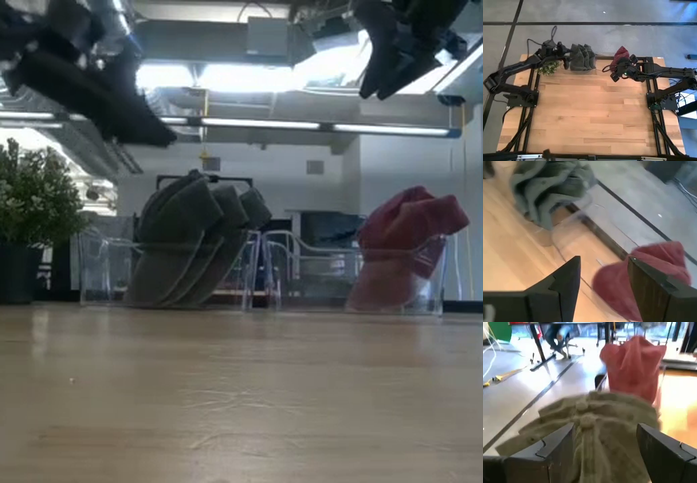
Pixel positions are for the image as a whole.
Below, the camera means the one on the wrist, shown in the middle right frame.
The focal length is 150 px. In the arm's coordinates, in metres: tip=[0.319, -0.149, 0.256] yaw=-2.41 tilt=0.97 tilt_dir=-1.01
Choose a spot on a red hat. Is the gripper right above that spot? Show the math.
Red hat: at (613, 284)
Spot straight below the gripper: (567, 313)
Gap right in the image ≈ 0.085 m
Gap up in the image ≈ 0.048 m
Image right, in the arm's axes = (cos(yaw), sin(yaw)) = (cos(-2.41), sin(-2.41)) = (-0.744, -0.668)
Image up, in the arm's axes = (-sin(yaw), cos(yaw)) = (0.668, -0.744)
Move = gap right × image right + gap up × image up = 0.085 × (-0.744, -0.668) + 0.048 × (0.668, -0.744) = (-0.031, -0.092) m
Goal = tip + move = (0.319, -0.149) + (-0.031, -0.092) = (0.288, -0.241) m
Length of the move = √((-0.031)² + (-0.092)²) = 0.097 m
Lined up (within 0.02 m)? 0.097 ≥ 0.02, so no
